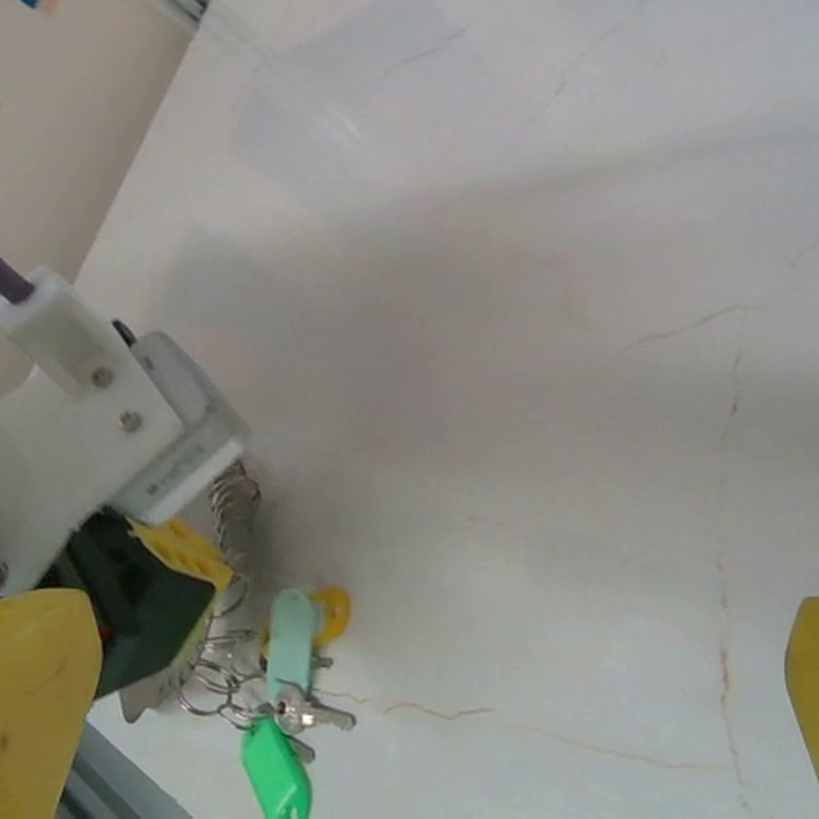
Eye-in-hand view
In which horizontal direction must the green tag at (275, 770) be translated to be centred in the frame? Right.
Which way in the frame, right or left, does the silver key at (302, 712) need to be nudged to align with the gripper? Right.
